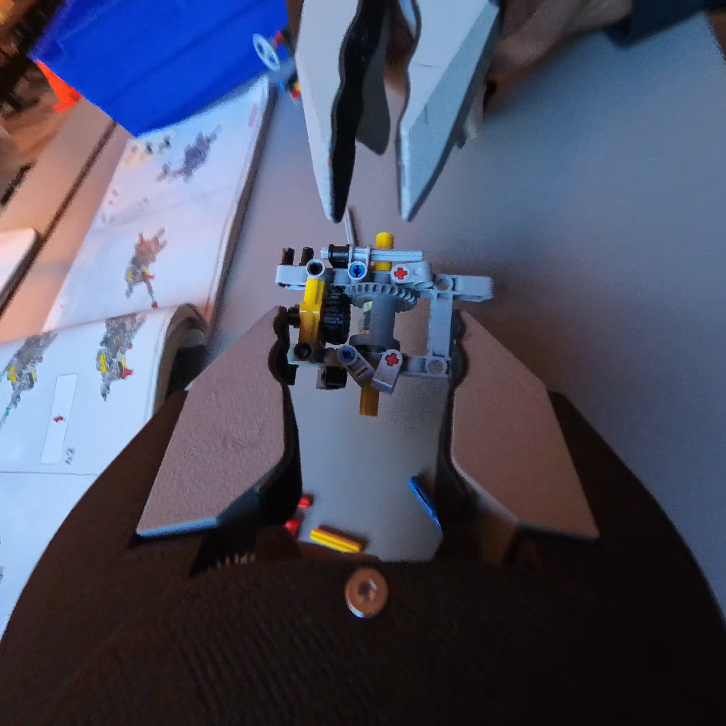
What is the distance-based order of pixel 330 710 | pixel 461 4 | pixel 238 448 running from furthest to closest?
pixel 461 4 → pixel 238 448 → pixel 330 710

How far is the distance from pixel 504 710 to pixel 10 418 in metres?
0.32

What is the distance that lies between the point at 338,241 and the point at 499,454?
182mm

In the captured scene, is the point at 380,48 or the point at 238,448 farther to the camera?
the point at 380,48

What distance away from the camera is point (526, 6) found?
135 millimetres

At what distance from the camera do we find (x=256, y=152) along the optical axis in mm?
293

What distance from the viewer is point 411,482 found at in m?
0.15

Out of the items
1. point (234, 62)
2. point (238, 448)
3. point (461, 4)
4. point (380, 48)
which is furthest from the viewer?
point (234, 62)

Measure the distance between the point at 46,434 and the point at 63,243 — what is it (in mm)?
255

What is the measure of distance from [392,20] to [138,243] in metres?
0.26

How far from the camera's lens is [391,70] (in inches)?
6.55

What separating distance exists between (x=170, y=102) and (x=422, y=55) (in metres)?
0.38

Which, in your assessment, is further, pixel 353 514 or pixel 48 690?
pixel 353 514

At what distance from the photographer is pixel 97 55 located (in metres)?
0.32

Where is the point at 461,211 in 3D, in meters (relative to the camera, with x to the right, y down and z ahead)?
(0.055, -0.085, 0.193)

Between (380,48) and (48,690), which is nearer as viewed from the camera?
(48,690)

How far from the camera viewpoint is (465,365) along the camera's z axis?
0.326 ft

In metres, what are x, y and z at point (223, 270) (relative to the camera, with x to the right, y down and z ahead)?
(-0.098, -0.066, 0.251)

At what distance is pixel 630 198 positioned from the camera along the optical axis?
6.23 inches

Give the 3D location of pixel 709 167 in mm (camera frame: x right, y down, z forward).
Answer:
(153, -87, 149)

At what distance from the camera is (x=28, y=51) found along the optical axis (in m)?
1.43

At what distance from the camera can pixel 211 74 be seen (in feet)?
1.14

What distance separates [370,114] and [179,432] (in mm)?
150
